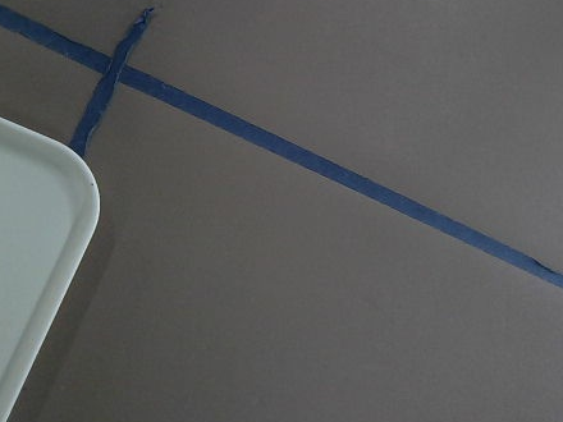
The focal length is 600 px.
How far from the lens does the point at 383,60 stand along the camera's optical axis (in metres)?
0.360

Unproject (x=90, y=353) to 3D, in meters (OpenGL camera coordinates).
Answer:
(-0.096, -0.072, -0.307)

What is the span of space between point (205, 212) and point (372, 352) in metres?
0.129

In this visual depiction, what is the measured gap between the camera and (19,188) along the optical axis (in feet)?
0.968

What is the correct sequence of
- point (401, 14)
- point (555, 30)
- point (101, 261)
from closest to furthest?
point (101, 261) < point (401, 14) < point (555, 30)

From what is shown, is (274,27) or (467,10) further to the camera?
(467,10)

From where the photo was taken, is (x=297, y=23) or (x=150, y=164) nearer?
(x=150, y=164)

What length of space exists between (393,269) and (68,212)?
7.35 inches

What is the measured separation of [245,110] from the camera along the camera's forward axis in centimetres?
33.4

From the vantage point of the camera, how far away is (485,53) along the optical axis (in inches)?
15.08

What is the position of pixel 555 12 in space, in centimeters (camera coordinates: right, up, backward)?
(19.0, 13.8, -40.1)

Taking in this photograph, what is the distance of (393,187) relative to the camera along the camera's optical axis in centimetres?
36.1

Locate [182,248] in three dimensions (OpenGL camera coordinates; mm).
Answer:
(-53, -20, -322)

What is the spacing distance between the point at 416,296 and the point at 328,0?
0.187 m

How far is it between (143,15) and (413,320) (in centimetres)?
23.5

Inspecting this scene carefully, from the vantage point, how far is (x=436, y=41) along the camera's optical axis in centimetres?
37.2

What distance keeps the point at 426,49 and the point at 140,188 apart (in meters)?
0.197

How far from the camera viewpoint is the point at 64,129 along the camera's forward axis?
1.001 feet

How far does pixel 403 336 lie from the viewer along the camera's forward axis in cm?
36.1

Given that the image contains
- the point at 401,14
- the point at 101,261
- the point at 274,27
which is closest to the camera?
the point at 101,261

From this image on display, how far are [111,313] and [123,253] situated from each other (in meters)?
0.031

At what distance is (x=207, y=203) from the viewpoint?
32.7 cm

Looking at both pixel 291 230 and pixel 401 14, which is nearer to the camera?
pixel 291 230
